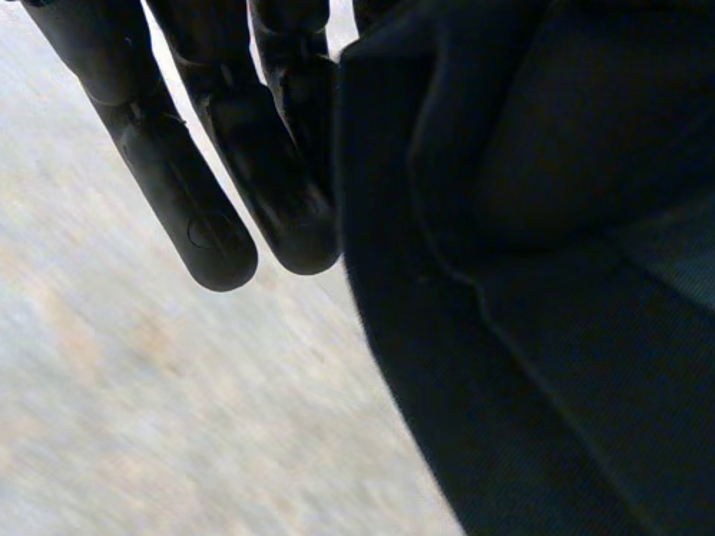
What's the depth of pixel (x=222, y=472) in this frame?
0.466 metres
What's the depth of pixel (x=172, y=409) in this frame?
0.473 metres
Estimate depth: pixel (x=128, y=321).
0.487 metres
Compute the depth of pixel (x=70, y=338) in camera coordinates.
0.479 metres
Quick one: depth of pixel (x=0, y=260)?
0.488 metres
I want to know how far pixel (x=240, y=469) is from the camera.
0.468 metres
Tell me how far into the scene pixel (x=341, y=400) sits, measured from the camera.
0.490 metres
